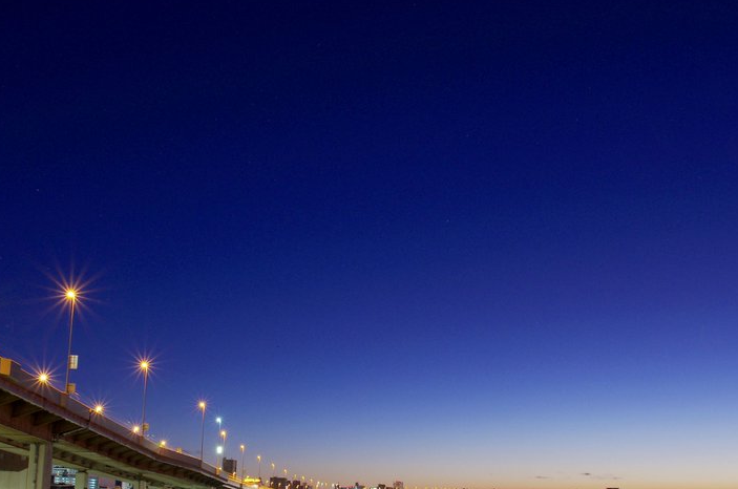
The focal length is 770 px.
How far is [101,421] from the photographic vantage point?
161 feet

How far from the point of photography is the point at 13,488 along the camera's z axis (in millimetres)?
56862

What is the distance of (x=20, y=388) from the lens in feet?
116

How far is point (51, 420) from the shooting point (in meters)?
42.3

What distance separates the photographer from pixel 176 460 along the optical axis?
7325cm

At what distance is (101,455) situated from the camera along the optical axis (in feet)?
189

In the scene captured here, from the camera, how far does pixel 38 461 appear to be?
43368mm
